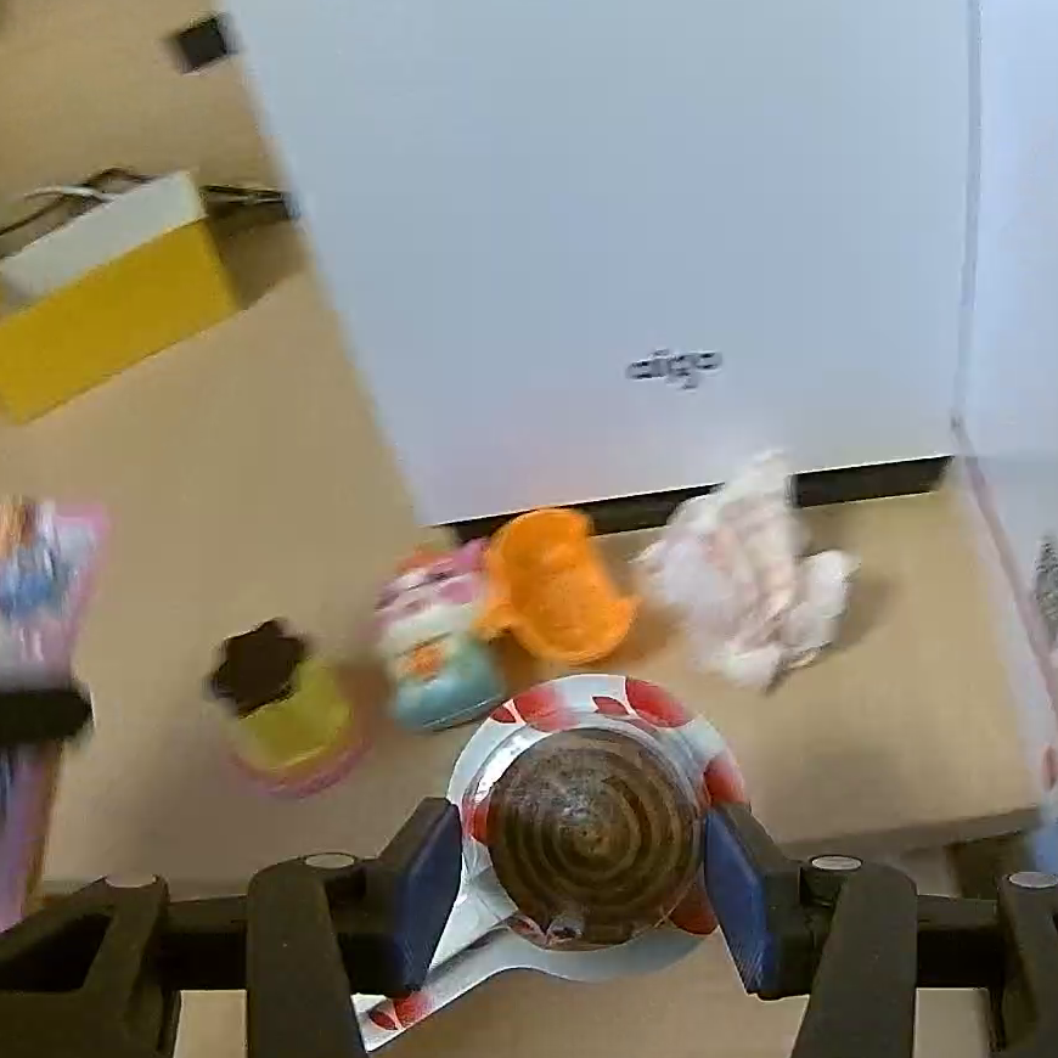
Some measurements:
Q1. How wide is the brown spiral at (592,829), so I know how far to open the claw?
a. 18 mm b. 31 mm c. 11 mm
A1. b

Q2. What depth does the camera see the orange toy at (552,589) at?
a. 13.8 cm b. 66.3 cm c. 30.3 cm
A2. c

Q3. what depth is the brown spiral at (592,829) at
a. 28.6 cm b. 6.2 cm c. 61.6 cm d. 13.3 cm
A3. d

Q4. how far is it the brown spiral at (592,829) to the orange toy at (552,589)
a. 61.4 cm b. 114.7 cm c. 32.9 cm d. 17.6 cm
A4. d

